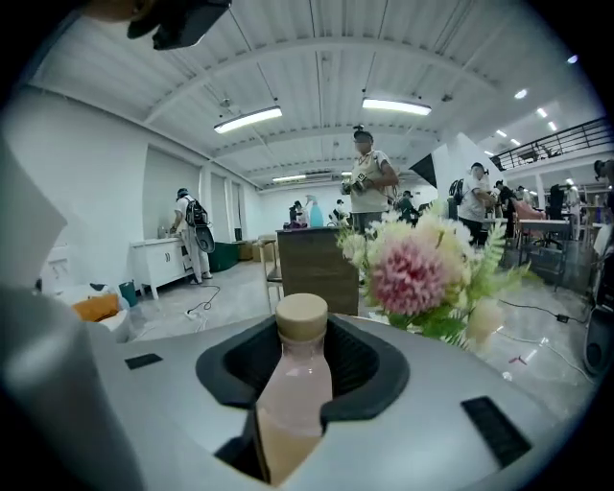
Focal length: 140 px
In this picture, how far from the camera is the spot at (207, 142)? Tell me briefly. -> From where the picture was taken, the spot at (207, 142) is about 2.419 m away.
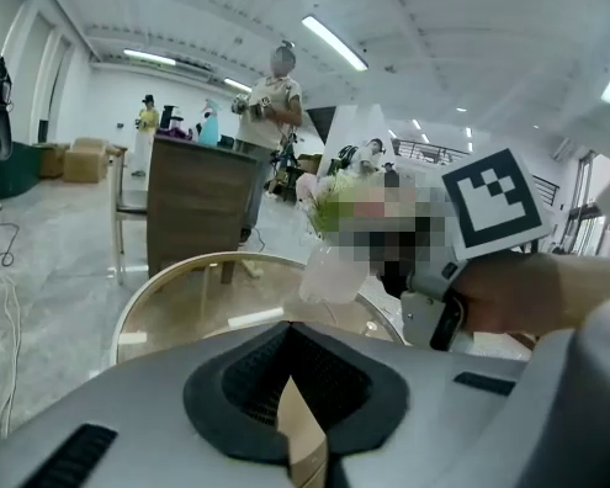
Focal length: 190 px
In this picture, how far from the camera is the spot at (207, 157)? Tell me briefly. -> From where the picture was taken, the spot at (207, 157) is about 0.671 m away.
